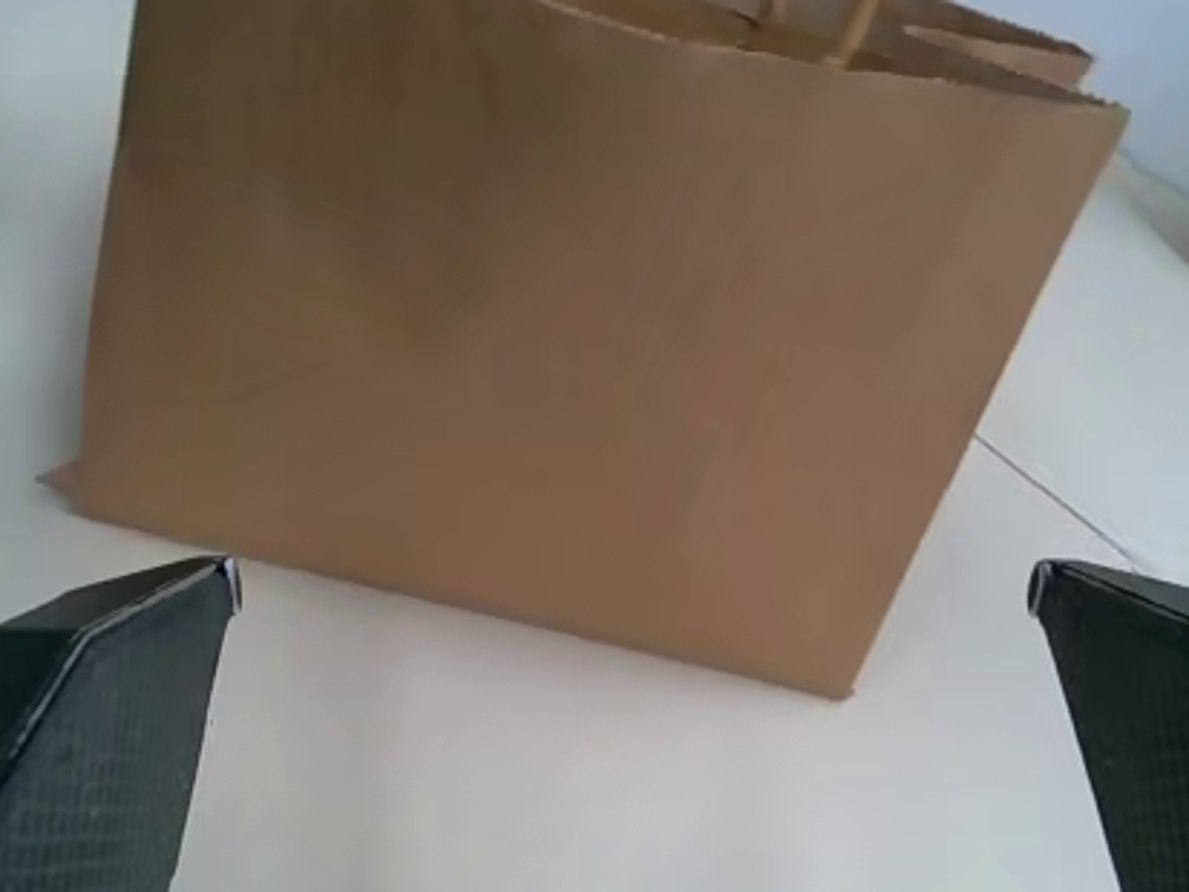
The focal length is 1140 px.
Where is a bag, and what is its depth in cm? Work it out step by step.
Position in the image: (580, 349)
Edges: (127, 63), (1042, 285)
Size in pixels = sqrt((1042 - 127)**2 + (285 - 63)**2) = 942 px
Real size ~ 19.0 cm
Depth = focal length * real size / size in pixels = 1140 * 19.0 / 942 = 23.0 cm
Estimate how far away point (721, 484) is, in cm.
25.9
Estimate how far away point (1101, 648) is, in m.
0.091
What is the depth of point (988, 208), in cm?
22.6
